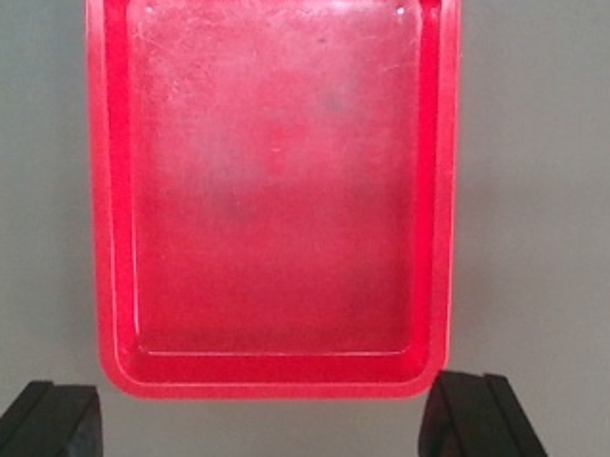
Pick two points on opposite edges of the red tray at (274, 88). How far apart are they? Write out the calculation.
True span ≈ 26.5 cm
Edge pixels: (92, 174), (454, 174)
Span in the image = 454 − 92 = 362 px
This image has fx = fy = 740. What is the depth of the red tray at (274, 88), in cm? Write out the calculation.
Distance from the camera = focal length × true span / span in the image = 740 × 26.5 / 362 = 54.2 cm
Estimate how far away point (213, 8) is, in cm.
54.9
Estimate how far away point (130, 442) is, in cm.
60.2
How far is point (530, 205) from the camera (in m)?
0.58
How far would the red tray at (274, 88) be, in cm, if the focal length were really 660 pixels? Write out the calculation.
Distance from the camera = focal length × true span / span in the image = 660 × 26.5 / 362 = 48.3 cm
